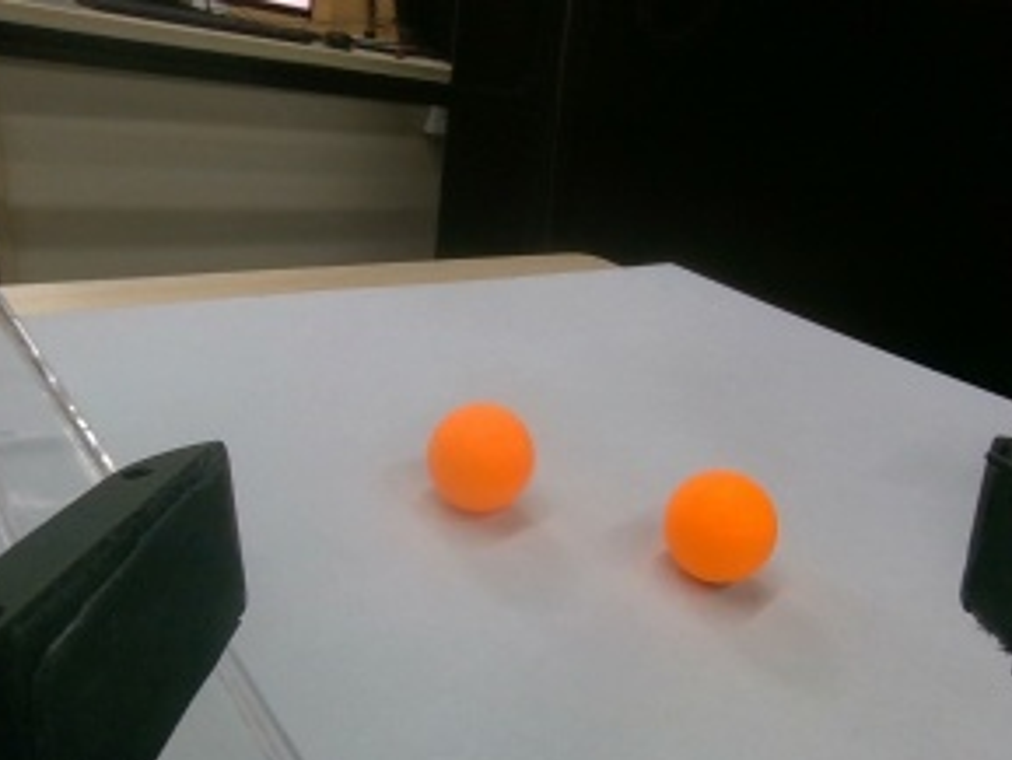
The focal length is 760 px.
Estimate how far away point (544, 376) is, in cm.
41.9
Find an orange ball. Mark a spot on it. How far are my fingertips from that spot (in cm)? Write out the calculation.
Where the fingertips would meet: pixel (590, 470), depth ≈ 11.4 cm
Orange ball: pixel (481, 450), depth ≈ 26.9 cm
Forward = object depth - fingertip depth = 26.9 - 11.4 = 15.5 cm
Right of the fingertips ≈ -2.5 cm
Down from the fingertips ≈ 0.3 cm
Distance = √(forward² + right² + down²) = √(15.5² + (-2.5)² + 0.3²) = 15.7 cm
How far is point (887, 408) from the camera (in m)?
0.476
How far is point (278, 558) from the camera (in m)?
0.245
